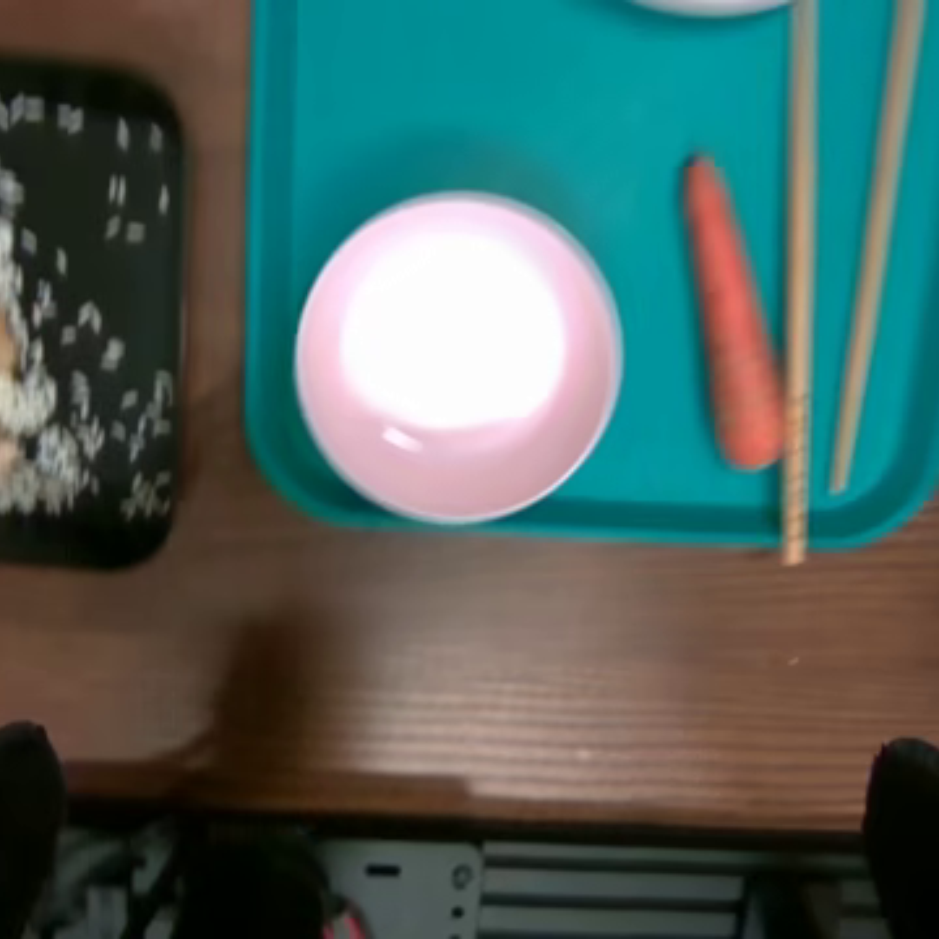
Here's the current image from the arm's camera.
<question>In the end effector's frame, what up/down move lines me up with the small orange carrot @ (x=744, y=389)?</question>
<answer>4.9 cm down.</answer>
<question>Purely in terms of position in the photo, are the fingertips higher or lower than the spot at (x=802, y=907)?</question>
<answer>Higher.</answer>
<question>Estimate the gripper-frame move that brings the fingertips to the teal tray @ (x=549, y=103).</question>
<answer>3.3 cm right, 5.6 cm up, 30.0 cm forward.</answer>
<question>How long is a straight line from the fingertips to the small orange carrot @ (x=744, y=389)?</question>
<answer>28.1 cm.</answer>
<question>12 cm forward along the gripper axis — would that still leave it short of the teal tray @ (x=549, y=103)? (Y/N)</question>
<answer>Y.</answer>
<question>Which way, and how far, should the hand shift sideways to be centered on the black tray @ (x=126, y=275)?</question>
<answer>13.7 cm left.</answer>
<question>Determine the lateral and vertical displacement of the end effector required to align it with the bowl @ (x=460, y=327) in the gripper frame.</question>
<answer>0.3 cm left, 2.7 cm down.</answer>
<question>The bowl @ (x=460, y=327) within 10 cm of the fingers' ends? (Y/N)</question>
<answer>N.</answer>
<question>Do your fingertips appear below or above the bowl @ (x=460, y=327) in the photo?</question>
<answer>Below.</answer>
